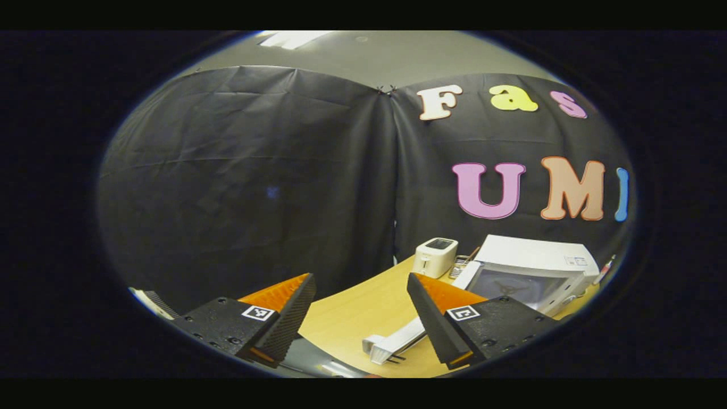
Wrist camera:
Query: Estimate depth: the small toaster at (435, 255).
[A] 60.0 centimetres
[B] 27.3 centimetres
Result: [A]
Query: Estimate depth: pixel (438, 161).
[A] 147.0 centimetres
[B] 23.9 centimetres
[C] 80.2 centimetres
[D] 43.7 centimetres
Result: [C]
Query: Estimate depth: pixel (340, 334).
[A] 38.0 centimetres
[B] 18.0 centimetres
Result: [A]
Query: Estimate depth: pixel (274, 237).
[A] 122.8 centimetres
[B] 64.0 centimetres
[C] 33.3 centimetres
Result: [B]
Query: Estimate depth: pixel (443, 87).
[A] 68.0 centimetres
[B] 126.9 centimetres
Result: [A]
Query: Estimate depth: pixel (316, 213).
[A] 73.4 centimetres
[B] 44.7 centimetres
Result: [A]
